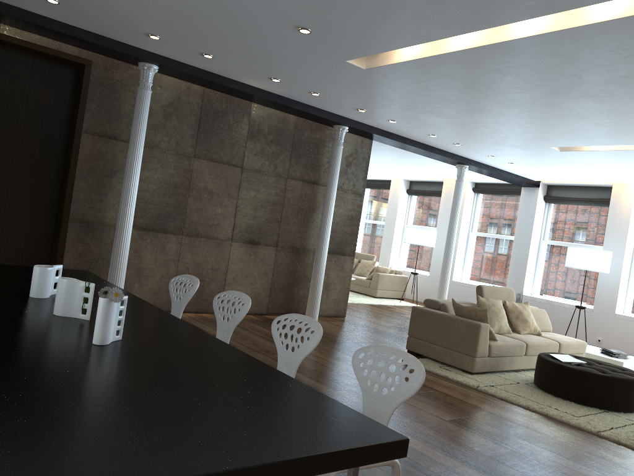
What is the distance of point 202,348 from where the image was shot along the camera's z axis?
237 centimetres

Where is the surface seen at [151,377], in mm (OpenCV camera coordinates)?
(-558, 472, 1857)

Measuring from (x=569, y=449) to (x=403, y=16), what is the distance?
135 inches

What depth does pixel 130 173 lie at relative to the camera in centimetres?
623

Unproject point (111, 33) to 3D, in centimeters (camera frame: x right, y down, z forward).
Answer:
(-211, -210, 563)

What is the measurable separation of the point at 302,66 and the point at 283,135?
2.08 metres

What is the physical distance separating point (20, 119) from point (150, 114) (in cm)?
138

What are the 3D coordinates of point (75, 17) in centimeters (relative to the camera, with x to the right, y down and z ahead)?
(-234, -213, 532)

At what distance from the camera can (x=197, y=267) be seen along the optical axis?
7.19 meters

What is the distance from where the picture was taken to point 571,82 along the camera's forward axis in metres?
4.98

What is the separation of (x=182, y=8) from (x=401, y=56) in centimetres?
201

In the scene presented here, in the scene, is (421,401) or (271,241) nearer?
(421,401)

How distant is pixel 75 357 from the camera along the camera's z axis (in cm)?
196

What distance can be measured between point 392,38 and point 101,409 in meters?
3.94

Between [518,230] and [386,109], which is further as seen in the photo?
[518,230]

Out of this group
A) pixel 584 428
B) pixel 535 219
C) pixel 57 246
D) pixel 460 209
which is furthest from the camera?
pixel 460 209

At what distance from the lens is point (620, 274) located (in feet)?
32.3

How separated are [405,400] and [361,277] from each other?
10724mm

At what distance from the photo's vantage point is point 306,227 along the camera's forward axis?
26.9 feet

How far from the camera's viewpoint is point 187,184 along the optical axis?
6.98 metres

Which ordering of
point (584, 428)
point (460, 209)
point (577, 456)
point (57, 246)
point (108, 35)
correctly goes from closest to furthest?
point (577, 456)
point (584, 428)
point (108, 35)
point (57, 246)
point (460, 209)

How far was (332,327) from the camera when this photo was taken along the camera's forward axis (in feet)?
25.5

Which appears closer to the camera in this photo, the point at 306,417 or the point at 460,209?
the point at 306,417
